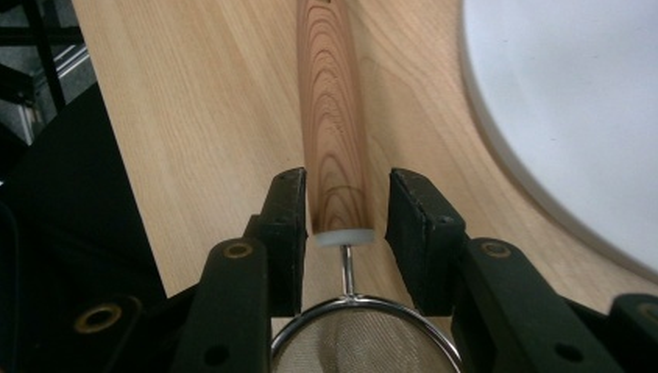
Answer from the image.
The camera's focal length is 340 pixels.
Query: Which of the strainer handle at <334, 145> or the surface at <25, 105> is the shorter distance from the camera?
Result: The strainer handle at <334, 145>.
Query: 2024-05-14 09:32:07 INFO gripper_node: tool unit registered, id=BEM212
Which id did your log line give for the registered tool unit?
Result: BEM212
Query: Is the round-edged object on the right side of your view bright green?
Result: No, it's white.
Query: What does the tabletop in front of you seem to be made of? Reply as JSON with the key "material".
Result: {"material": "wood"}
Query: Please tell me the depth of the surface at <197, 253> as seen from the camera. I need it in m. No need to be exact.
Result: 0.15 metres.
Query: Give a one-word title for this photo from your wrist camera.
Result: Strainer
